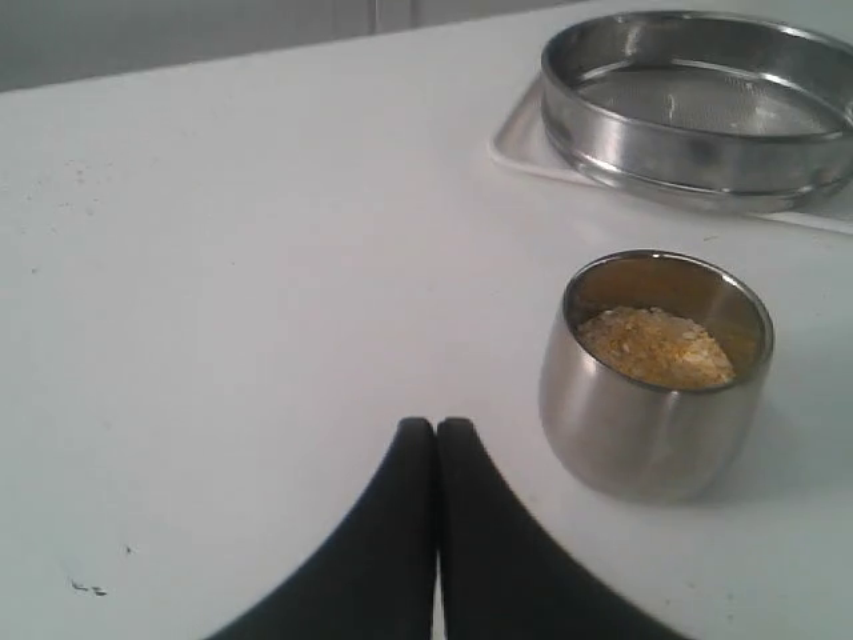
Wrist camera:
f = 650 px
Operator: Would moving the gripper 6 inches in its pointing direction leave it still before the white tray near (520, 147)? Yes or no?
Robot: Yes.
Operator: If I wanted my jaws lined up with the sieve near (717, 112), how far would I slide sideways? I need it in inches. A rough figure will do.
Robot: Right by 8 inches.
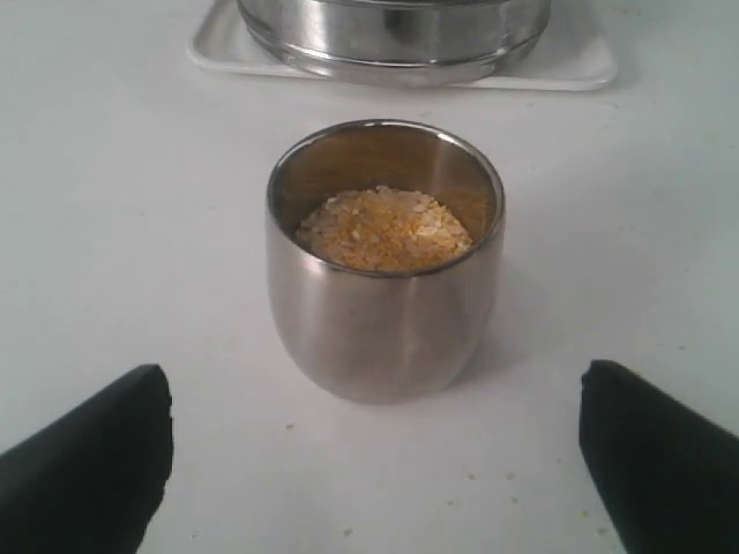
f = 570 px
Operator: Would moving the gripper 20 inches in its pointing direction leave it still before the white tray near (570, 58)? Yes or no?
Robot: No.
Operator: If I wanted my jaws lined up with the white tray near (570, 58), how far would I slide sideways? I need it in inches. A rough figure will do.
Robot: Right by 5 inches.
